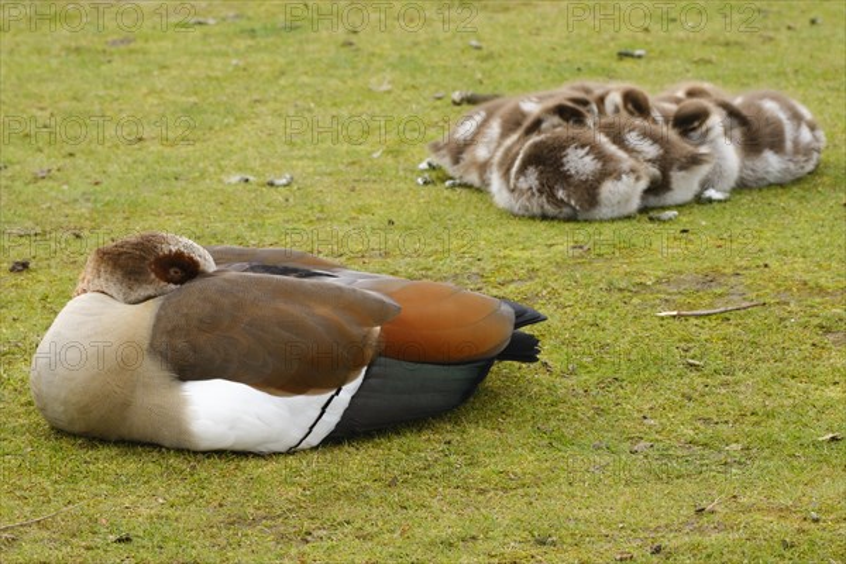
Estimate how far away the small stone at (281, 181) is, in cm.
1887.5
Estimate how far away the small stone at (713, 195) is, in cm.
1801.6
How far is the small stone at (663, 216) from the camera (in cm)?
1731.2
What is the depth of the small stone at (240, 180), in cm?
1899.2
